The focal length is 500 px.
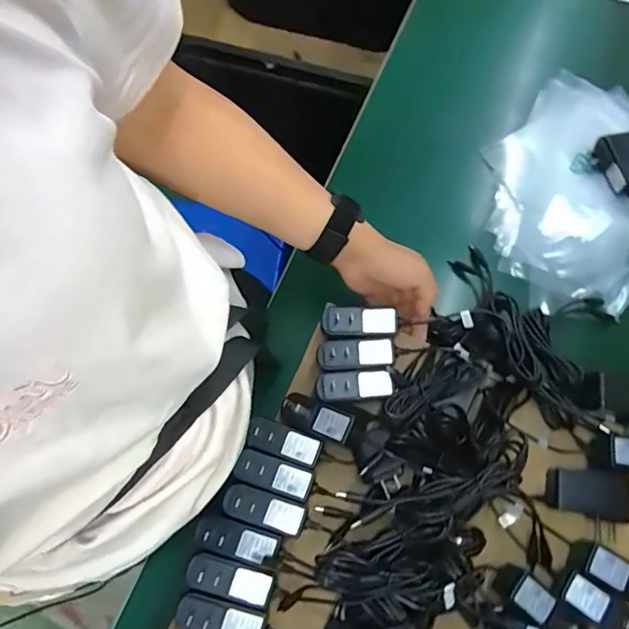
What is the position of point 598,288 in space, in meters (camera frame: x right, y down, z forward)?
(0.313, -0.028, 0.519)

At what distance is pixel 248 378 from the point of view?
40.4cm

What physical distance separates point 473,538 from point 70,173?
409mm

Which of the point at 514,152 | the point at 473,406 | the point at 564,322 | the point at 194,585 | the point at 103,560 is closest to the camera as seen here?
the point at 103,560

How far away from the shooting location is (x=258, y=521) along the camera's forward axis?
425mm

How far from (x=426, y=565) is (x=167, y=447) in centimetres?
21.9

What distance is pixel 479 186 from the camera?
23.69 inches

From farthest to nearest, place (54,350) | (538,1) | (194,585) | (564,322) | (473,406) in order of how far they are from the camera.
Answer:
(538,1) → (564,322) → (473,406) → (194,585) → (54,350)

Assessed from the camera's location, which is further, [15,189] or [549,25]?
[549,25]

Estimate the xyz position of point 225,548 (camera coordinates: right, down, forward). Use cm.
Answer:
(-7.3, 19.5, 41.7)

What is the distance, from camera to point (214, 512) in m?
0.426

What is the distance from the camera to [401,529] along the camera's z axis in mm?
393

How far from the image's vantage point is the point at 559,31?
688mm

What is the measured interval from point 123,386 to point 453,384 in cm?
28.3

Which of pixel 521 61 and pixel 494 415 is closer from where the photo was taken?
pixel 494 415

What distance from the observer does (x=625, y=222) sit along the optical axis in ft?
1.766

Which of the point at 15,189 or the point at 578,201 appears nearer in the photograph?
the point at 15,189

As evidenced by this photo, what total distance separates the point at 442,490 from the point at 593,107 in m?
0.516

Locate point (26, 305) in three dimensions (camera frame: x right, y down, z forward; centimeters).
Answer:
(-10.3, -0.3, 18.9)

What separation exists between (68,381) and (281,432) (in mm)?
258

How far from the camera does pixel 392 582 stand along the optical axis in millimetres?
369

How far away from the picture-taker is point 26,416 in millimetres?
218

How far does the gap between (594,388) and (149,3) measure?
0.468 m
